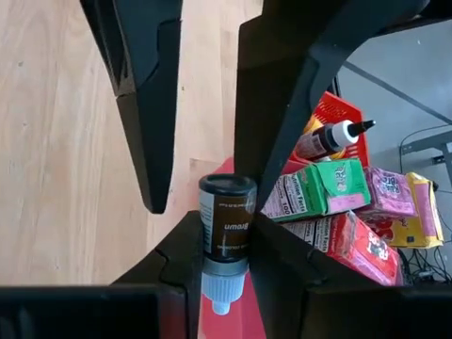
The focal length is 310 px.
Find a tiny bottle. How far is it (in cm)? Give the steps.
Position in the image: (326, 141)
Endpoints: (329, 124), (341, 151)
Apparent size = sqrt((341 - 329)^2 + (151 - 124)^2) = 30 px
Real size ≈ 3.4 cm
Distance = focal length * real size / apparent size = 310 * 3.4 / 30 = 35.1 cm
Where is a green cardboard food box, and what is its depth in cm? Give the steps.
Position in the image: (324, 189)
Endpoints: (310, 164), (318, 215)
Apparent size = sqrt((318 - 310)^2 + (215 - 164)^2) = 52 px
Real size ≈ 4.0 cm
Distance = focal length * real size / apparent size = 310 * 4.0 / 52 = 23.8 cm
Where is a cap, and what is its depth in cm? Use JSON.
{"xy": [223, 274], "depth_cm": 9.6}
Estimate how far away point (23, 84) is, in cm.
26.0
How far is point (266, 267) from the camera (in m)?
0.08
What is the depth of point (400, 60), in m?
2.81
